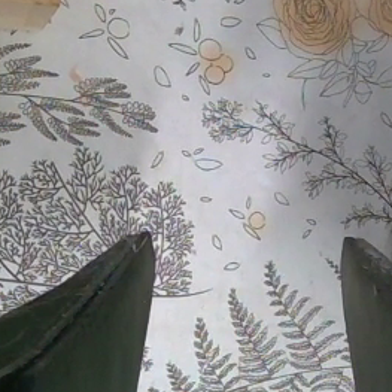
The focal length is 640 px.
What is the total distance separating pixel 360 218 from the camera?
0.28 metres

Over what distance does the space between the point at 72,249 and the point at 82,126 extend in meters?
0.05

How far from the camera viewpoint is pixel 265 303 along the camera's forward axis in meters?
0.27

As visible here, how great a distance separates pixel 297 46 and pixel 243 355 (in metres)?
0.13

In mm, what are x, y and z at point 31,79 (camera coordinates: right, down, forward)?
(-58, -42, 232)

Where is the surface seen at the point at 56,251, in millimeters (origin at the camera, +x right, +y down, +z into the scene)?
(-51, 20, 241)

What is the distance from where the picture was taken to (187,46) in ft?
0.82

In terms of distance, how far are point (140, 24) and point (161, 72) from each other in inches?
0.76

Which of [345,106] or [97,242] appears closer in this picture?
[97,242]

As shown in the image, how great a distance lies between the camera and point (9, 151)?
23.2 cm

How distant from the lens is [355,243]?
138mm

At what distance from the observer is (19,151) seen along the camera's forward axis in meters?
0.23

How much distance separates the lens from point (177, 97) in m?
0.25

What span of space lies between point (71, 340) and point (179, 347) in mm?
179

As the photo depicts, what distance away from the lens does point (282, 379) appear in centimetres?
27.8

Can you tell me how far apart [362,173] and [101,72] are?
0.400 ft

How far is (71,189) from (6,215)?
2.4 centimetres

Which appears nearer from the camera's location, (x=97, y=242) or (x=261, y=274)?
(x=97, y=242)

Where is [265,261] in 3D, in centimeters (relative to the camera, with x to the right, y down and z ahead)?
(3.0, 2.7, 27.0)

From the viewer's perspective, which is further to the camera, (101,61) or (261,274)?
(261,274)

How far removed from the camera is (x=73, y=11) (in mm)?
234
